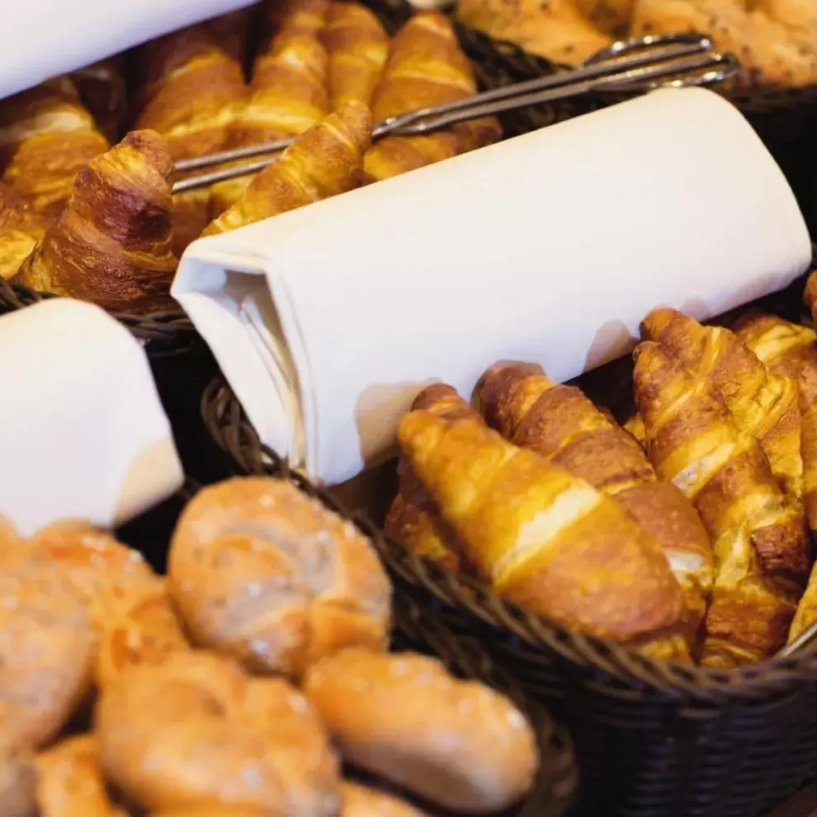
Operator: How far are the woven basket rim near x=703, y=677 and the serving tongs near x=586, y=79 from each other?
(A) 0.242 m
(B) 0.472 m
(C) 1.794 m
(D) 0.920 m
Robot: B
Operator: How far are the baked croissant near x=724, y=509 and the crusty bread roll near x=274, y=576 from each other?
(A) 0.867 m
(B) 0.452 m
(C) 0.122 m
(D) 0.235 m
Robot: D
Operator: How far are the white cloth napkin near x=491, y=270 and pixel x=300, y=514 from each other?
(A) 0.295 m
(B) 0.140 m
(C) 0.203 m
Robot: C
Operator: How far are pixel x=601, y=154 and pixel x=742, y=594 from each other?
(A) 0.134 m
(B) 0.240 m
Robot: B
Operator: Which has the larger distance to the camera, the baked croissant near x=724, y=509 or the serving tongs near x=586, y=79?
(A) the serving tongs
(B) the baked croissant
Robot: A
Operator: depth from camera for the crusty bread roll near x=274, y=576
(A) 0.664 m
(B) 1.231 m
(C) 0.358 m
(D) 0.193 m
Robot: A
Operator: Distance from camera: which is greater, the woven basket rim near x=703, y=677 or the white cloth napkin near x=491, y=270?
(A) the white cloth napkin
(B) the woven basket rim
Robot: A
